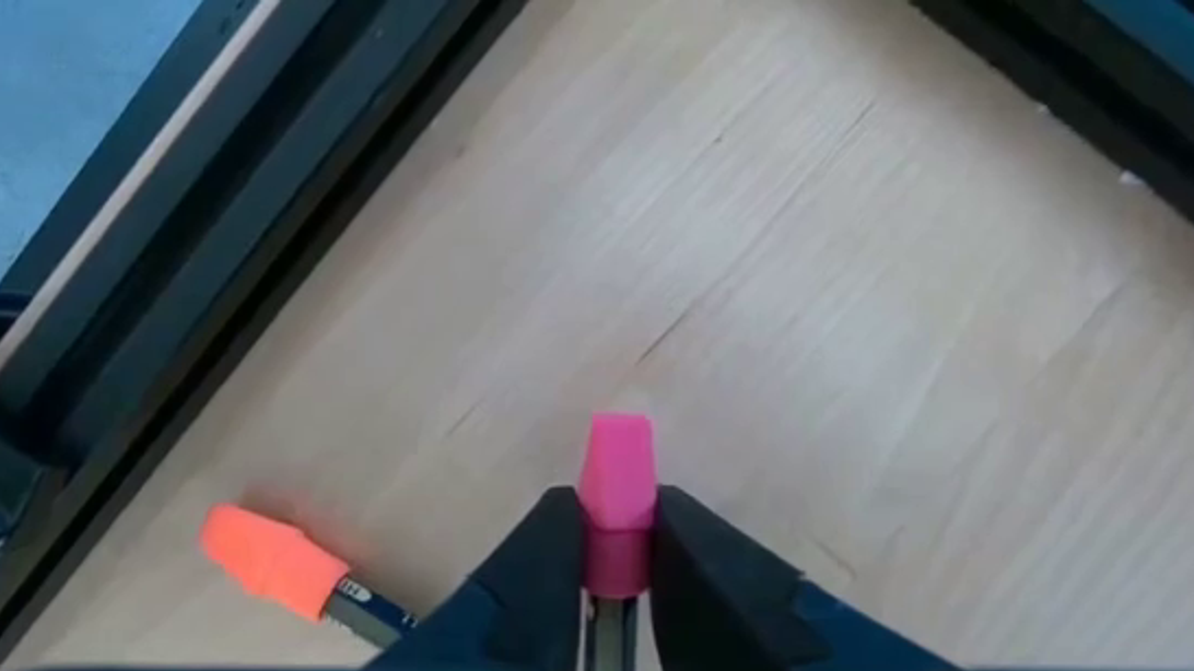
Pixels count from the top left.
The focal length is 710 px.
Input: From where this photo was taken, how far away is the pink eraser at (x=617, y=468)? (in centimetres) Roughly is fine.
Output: ~10 centimetres
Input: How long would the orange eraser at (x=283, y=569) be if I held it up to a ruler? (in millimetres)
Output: ~24 millimetres
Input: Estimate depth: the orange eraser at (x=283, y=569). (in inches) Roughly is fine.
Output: ~5 inches
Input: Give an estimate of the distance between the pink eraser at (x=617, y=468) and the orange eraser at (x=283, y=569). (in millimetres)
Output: ~60 millimetres
